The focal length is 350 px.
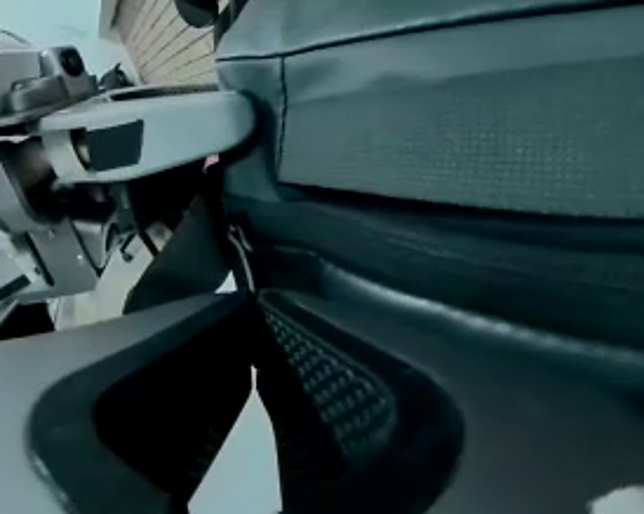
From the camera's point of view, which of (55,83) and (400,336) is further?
(55,83)

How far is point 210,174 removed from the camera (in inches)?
6.64

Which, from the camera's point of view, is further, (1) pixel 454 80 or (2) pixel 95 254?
(2) pixel 95 254

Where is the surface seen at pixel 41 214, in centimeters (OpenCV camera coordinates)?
(-13.5, -1.1, 14.3)

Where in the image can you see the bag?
(642, 111)

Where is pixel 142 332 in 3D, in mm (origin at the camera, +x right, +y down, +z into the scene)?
(-43, 21, 85)

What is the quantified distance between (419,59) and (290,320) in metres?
0.081

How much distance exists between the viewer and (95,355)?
72mm

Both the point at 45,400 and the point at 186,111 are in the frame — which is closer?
the point at 45,400

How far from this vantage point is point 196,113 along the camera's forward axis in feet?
0.429

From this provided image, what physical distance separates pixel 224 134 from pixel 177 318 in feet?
0.260

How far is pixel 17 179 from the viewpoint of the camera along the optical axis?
127mm

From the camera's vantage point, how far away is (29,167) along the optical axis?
0.432 ft

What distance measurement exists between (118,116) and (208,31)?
1001mm

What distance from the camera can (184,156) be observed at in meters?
0.137

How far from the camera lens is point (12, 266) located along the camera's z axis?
17.6cm

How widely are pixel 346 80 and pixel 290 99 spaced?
31 mm

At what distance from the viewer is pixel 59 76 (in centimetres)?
13.7
